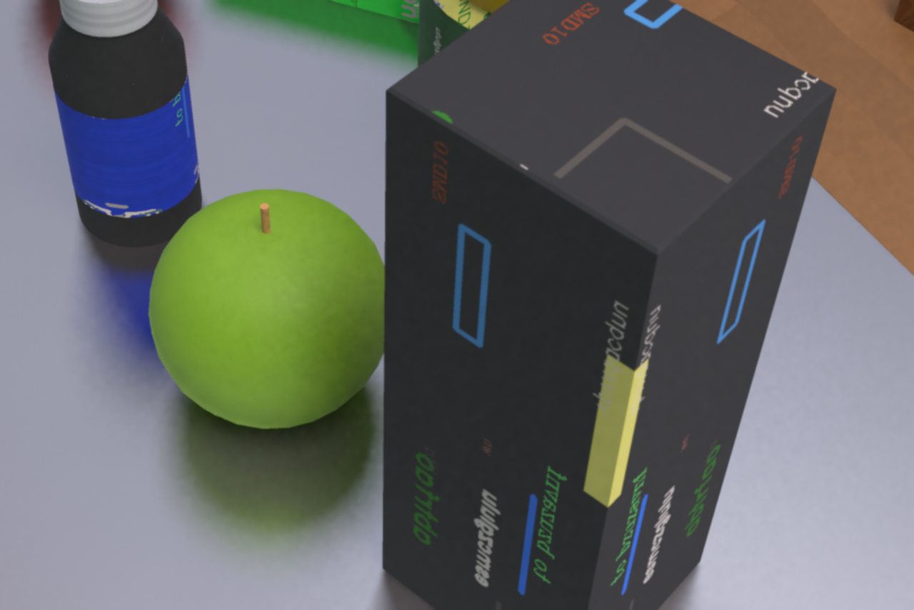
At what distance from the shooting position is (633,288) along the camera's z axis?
1.023 ft

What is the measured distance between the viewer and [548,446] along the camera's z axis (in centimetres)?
36.8

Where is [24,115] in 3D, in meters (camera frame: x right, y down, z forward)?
(-0.163, -0.071, 0.595)

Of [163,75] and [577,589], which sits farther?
[163,75]

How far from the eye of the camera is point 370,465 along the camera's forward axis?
49.5 cm

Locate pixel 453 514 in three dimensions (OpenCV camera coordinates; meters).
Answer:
(-0.001, 0.056, 0.419)

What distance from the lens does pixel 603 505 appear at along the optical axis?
0.37m

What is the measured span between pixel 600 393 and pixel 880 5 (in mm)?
379

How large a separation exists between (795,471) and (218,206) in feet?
0.65

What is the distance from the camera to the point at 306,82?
2.013ft

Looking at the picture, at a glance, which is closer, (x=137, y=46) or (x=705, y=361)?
(x=705, y=361)

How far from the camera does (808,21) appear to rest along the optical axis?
651 mm

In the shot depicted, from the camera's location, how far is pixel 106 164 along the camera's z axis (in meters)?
0.52

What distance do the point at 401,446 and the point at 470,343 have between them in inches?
2.44

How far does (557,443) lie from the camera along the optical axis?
0.36 m

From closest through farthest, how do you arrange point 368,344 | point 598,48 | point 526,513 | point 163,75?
point 598,48, point 526,513, point 368,344, point 163,75

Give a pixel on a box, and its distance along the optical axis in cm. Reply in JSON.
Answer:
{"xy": [579, 296], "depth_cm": 32.6}

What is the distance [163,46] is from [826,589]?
0.27 metres
